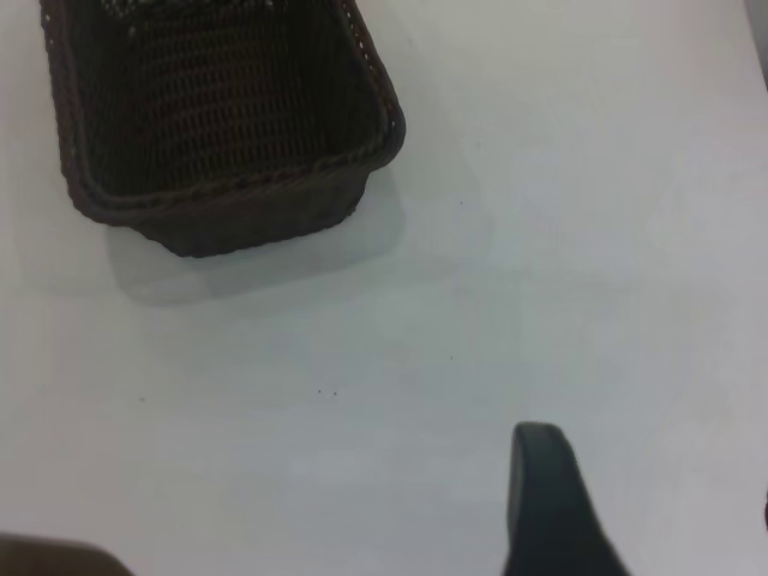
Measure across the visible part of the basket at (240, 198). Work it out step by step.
Real span ≈ 19.8 cm
Edge pixels: (57, 129), (405, 129)
Span in pixels = 405 − 57 = 348 px
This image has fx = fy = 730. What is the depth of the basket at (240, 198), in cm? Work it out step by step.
Depth = focal length × real span ÷ span in pixels = 730 × 19.8 ÷ 348 = 41.5 cm
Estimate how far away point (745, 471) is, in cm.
44.0
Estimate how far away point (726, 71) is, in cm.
61.4
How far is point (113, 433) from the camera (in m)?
0.438
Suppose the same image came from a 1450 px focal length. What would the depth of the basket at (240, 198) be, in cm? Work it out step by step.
Depth = focal length × real span ÷ span in pixels = 1450 × 19.8 ÷ 348 = 82.5 cm
